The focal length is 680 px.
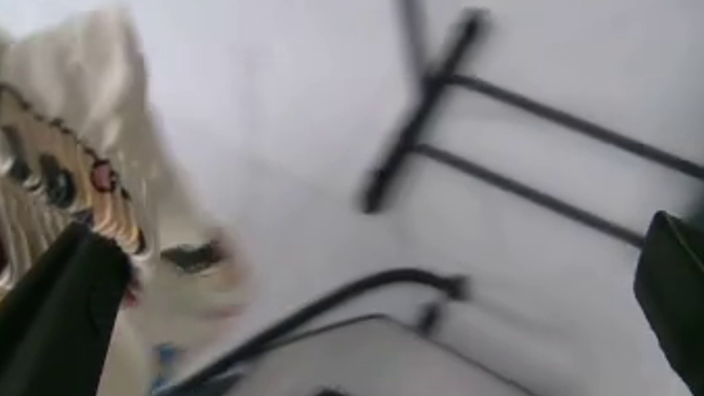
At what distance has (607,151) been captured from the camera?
3.518ft

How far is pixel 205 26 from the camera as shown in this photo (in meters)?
1.299

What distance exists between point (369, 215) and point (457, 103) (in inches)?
9.60

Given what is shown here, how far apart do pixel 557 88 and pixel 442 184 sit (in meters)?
0.252

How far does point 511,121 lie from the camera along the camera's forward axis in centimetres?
112.0

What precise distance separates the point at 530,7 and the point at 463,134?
27.1 cm

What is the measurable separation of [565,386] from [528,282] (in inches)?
6.40

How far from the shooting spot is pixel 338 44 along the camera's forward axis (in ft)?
4.067

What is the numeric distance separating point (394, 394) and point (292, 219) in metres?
0.440

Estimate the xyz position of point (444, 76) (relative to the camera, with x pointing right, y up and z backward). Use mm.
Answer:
(154, 204, -1153)

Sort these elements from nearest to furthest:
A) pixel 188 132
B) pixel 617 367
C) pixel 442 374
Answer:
pixel 442 374 < pixel 617 367 < pixel 188 132

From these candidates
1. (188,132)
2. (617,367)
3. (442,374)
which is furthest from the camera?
(188,132)

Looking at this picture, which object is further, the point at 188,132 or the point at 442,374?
the point at 188,132

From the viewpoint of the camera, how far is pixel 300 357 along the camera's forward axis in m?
0.789

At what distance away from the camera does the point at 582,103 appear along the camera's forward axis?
3.666ft

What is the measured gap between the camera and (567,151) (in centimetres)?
108.5

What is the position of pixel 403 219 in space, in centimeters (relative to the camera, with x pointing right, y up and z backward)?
(8.1, -3.5, -109.2)

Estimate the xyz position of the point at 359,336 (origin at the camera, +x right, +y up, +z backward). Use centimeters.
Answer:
(0.8, -16.3, -78.3)

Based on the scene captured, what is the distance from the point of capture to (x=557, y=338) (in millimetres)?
980

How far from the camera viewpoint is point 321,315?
104.7 centimetres

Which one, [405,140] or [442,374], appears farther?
[405,140]

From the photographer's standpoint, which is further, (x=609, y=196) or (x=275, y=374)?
(x=609, y=196)

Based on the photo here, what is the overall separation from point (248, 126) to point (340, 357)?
0.556 m
